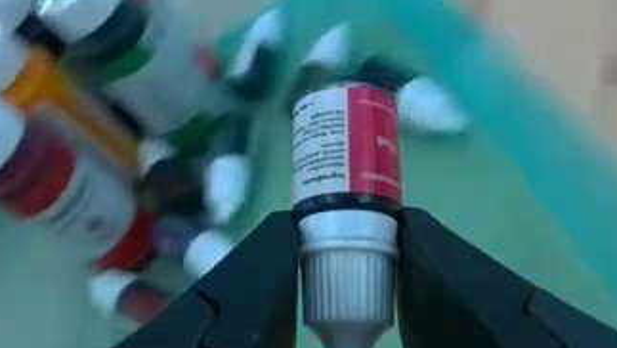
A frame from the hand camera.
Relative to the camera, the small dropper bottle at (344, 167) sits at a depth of 10 centimetres.
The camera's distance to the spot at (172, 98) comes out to 26 centimetres.
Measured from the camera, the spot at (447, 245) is 9 centimetres away.
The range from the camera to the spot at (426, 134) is 24 centimetres.
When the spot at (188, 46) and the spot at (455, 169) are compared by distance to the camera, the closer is the spot at (455, 169).
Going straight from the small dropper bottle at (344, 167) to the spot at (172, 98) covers 17 centimetres.
